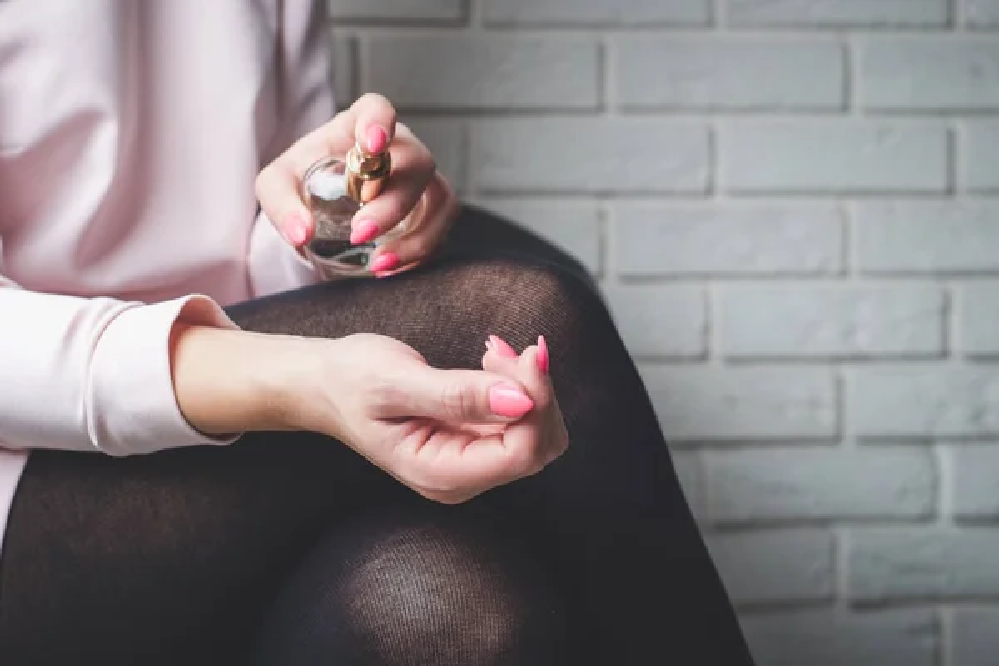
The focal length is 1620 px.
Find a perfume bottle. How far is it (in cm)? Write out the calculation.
Position in the image: (340, 208)
Edge pixels: (335, 278), (355, 145)
Span in the image = √((355 - 335)² + (278 - 145)²) = 134 px
Physical span ≈ 9.0 cm
Distance from the camera = focal length · physical span / span in the image = 1620 · 9.0 / 134 = 108.8 cm
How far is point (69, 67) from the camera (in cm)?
122.1
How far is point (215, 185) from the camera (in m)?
1.306
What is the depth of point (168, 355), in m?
0.992
